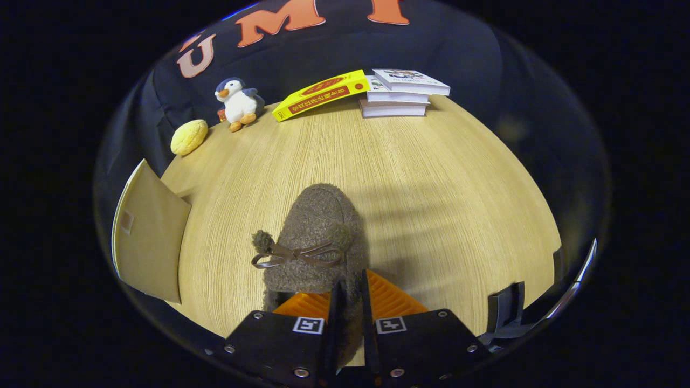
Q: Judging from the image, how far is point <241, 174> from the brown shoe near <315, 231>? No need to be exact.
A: about 252 mm
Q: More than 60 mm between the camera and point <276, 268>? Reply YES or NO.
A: YES
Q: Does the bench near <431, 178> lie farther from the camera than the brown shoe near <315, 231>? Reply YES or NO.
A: YES
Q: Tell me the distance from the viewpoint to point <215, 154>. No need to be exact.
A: about 370 mm
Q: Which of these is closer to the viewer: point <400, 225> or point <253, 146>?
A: point <400, 225>
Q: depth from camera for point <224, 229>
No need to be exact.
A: about 224 mm
